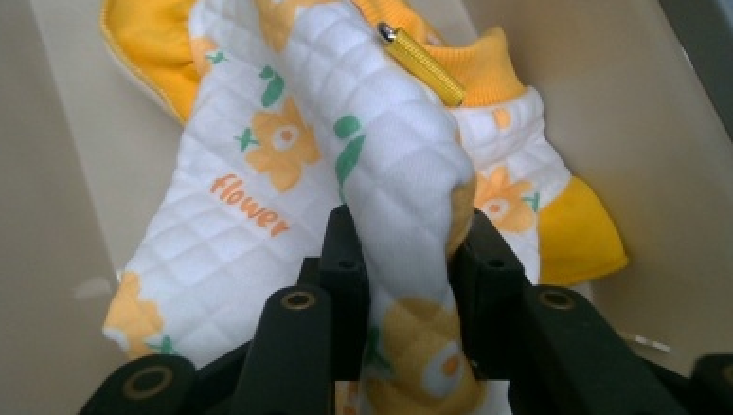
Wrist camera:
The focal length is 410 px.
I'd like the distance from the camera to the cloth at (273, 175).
roughly 11.4 centimetres

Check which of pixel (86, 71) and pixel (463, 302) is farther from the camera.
pixel (86, 71)

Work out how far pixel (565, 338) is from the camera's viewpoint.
roughly 6.2 centimetres

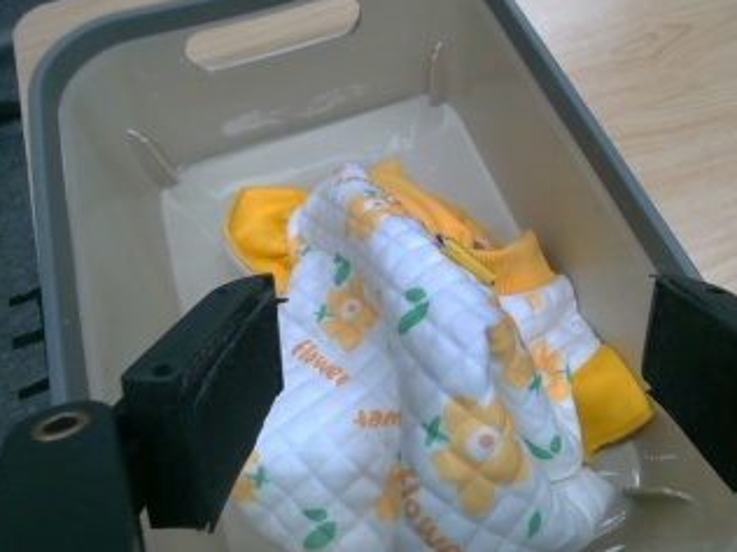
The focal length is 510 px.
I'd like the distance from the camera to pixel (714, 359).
roughly 7.5 centimetres

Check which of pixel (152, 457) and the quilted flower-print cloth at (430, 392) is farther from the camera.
the quilted flower-print cloth at (430, 392)

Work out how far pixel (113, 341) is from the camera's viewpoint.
roughly 18.6 centimetres

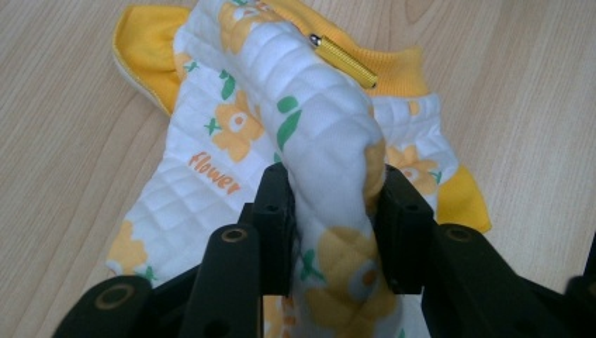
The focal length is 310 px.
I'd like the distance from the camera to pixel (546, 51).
roughly 17.3 centimetres

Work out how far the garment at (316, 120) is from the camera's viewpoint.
roughly 8.3 centimetres

